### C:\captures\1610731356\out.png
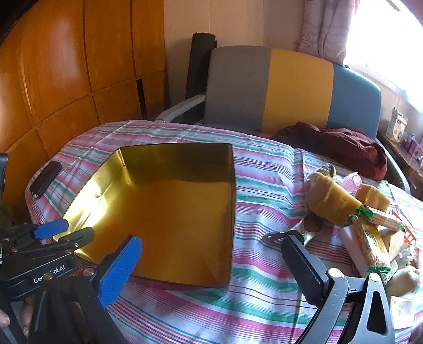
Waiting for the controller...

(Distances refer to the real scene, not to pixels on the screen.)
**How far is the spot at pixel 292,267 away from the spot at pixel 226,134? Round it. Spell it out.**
Thirty-nine centimetres

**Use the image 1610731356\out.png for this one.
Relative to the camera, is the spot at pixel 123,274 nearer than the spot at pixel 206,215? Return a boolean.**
True

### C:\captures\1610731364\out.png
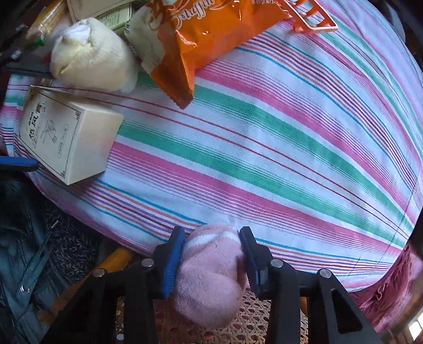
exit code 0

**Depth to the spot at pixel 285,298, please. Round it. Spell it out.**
Five centimetres

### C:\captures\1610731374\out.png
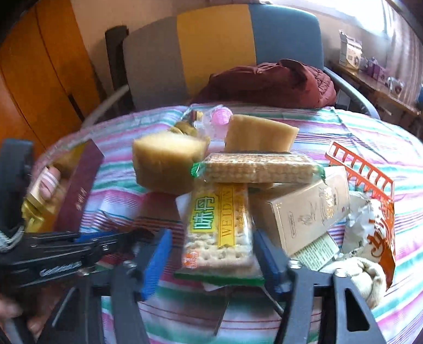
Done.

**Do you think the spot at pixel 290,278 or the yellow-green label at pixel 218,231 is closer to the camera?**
The spot at pixel 290,278

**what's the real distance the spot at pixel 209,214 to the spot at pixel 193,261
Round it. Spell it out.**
Four centimetres

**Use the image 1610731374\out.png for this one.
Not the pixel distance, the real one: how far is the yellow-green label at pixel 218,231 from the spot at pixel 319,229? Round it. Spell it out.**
Nine centimetres

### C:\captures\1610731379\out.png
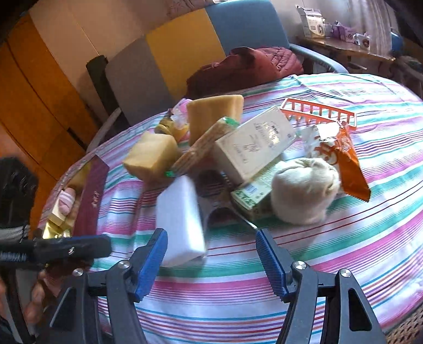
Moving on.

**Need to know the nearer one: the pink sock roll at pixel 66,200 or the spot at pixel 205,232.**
The spot at pixel 205,232

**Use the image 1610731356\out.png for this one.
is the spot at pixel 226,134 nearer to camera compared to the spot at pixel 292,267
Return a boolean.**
False

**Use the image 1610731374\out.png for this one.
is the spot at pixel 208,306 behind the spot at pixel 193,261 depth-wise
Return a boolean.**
True

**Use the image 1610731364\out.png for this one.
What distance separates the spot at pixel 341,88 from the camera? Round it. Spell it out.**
Twenty centimetres

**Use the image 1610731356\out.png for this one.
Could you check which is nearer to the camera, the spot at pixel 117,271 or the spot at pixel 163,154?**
The spot at pixel 117,271

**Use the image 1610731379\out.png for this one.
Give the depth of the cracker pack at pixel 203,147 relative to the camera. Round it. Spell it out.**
Twenty centimetres

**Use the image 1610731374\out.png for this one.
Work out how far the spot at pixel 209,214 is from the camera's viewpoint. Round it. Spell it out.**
Twelve centimetres

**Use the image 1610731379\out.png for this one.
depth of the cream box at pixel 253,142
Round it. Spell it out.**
Nineteen centimetres

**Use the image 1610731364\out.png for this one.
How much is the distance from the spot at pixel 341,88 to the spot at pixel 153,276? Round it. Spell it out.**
Thirty-five centimetres

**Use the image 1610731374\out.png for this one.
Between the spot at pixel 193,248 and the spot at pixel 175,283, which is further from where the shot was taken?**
The spot at pixel 175,283

